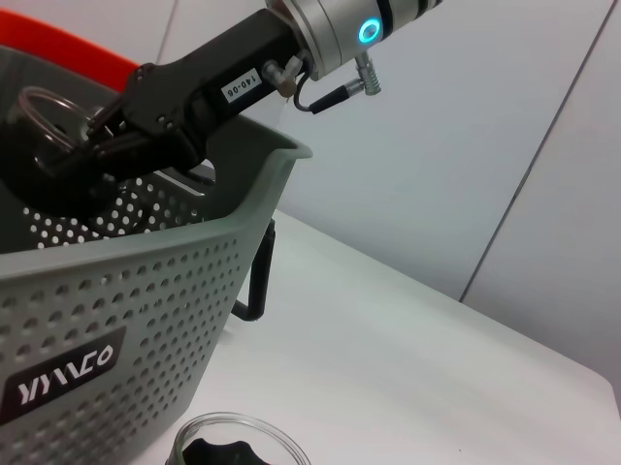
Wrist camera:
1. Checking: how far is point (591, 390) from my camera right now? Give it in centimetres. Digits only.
75.4
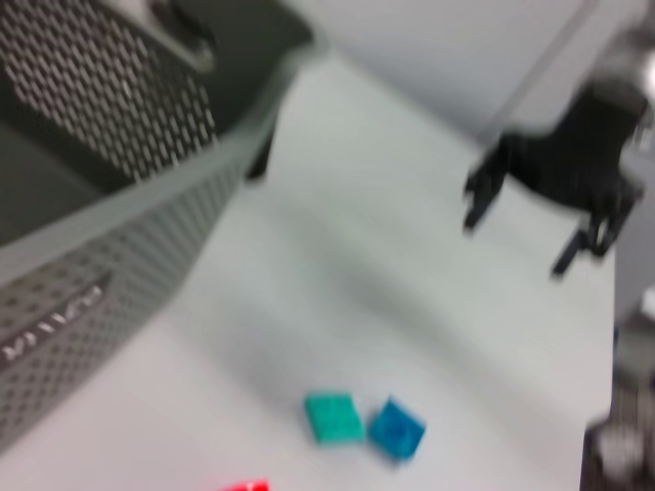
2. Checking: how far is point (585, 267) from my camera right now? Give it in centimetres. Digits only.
72.5
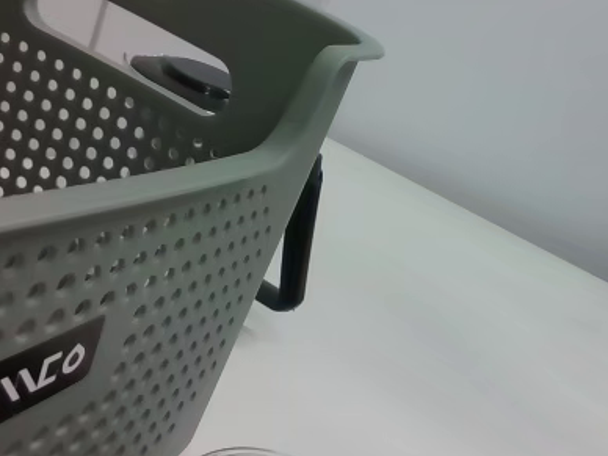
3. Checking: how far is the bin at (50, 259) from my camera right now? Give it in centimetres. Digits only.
22.8
